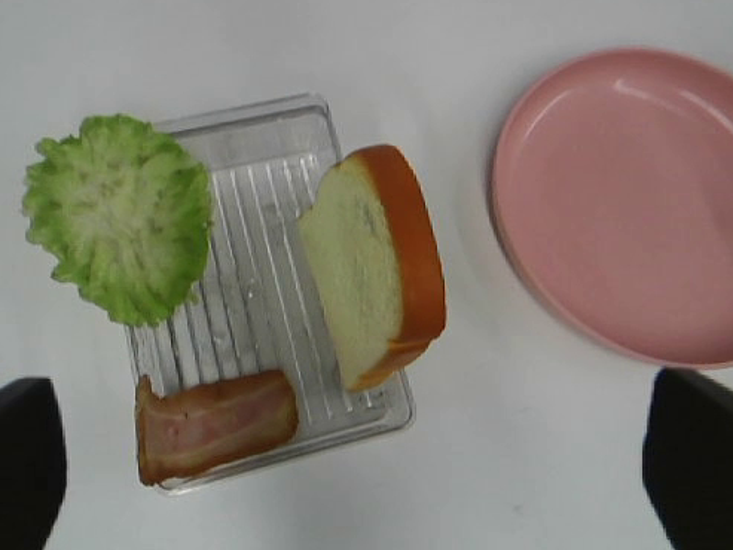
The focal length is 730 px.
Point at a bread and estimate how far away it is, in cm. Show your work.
Position in the image: (367, 241)
Endpoints: (345, 158), (404, 366)
Size in pixels = sqrt((404 - 345)^2 + (366 - 158)^2) = 216 px
Actual size ≈ 10.0 cm
Depth = focal length * actual size / size in pixels = 730 * 10.0 / 216 = 33.8 cm
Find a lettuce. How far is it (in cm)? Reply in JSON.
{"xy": [116, 201], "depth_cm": 38.8}
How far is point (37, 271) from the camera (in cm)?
42.4
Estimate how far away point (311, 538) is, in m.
0.395
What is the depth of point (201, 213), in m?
0.430
